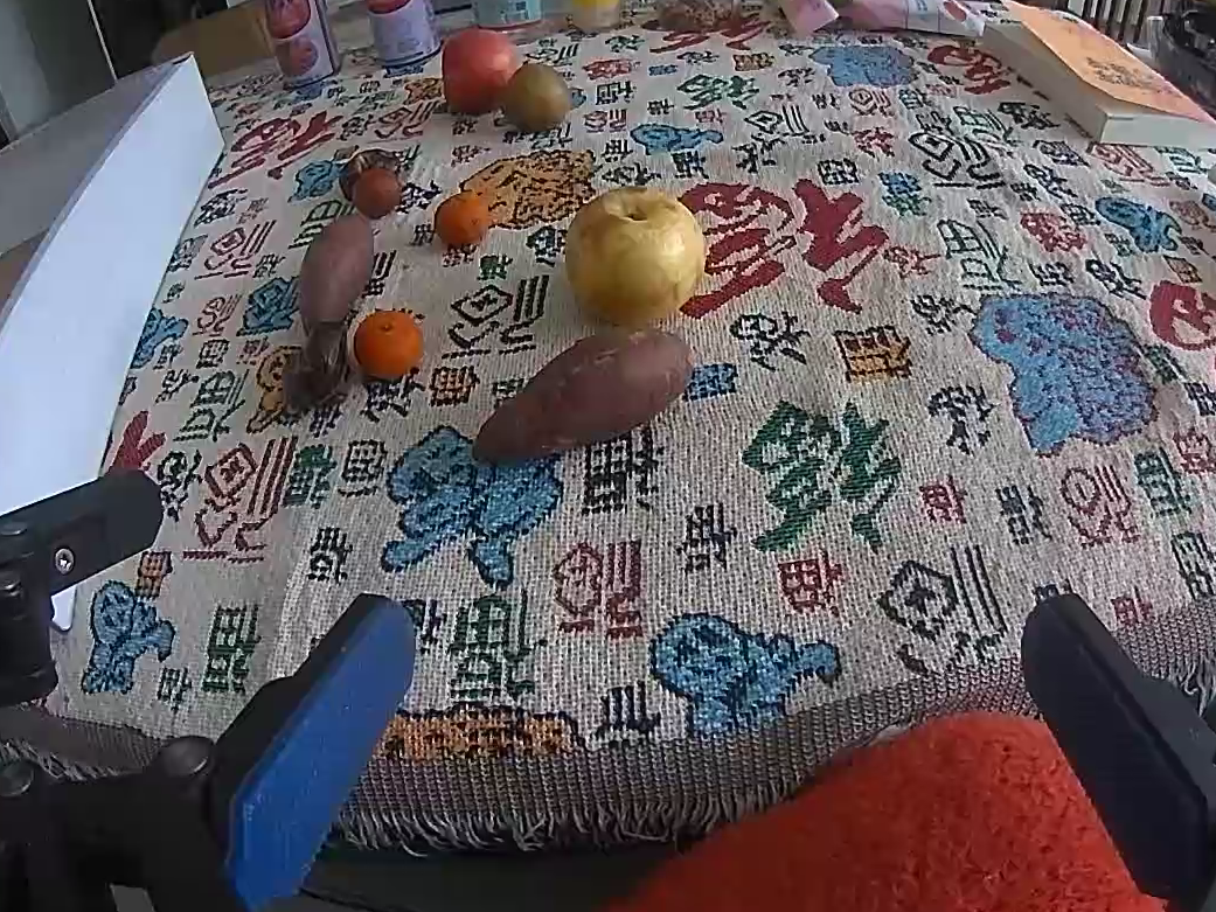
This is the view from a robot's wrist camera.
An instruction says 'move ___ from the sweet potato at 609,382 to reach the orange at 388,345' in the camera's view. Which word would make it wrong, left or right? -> right
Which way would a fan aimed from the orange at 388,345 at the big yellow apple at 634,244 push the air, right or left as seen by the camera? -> right
